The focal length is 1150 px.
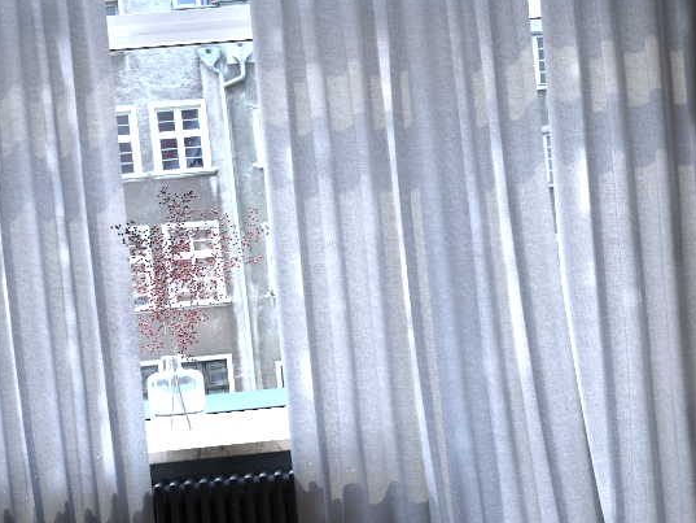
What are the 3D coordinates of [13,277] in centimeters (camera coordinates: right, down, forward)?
(-99, 5, 350)

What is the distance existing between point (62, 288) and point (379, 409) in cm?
102

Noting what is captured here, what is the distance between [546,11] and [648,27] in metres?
0.33

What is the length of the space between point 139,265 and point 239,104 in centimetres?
64

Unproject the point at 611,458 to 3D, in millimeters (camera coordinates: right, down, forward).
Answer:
(824, 616, 3527)

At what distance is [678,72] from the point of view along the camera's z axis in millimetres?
3509

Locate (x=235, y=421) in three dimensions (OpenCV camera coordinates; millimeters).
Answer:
(-379, 540, 3896)

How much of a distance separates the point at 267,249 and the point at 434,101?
0.81 meters

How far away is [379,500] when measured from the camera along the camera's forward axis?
3485mm

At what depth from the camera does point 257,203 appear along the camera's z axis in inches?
155

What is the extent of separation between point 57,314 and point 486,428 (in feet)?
4.37

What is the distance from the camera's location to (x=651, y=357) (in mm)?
3501

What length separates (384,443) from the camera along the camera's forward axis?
352 cm

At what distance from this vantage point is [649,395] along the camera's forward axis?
3.51 metres

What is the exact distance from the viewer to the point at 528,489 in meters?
3.44

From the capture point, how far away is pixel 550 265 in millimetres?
3523

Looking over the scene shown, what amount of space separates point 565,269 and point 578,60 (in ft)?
2.12

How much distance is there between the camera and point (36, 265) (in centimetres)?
355
